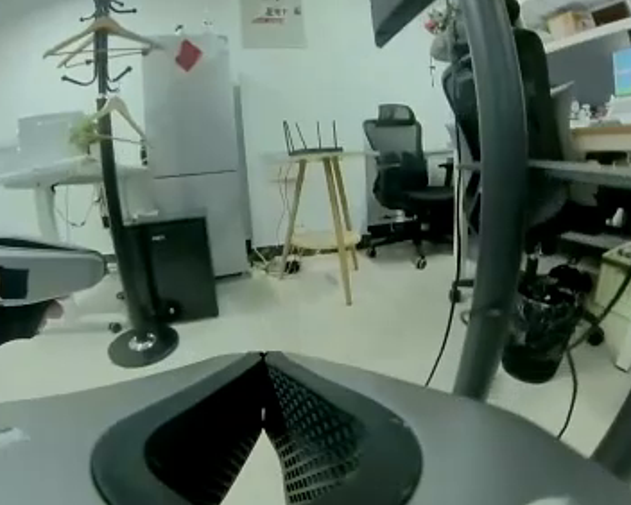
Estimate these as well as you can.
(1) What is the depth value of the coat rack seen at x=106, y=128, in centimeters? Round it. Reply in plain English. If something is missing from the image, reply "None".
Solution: Looking through the camera, the coat rack seen at x=106, y=128 is about 65 cm away.
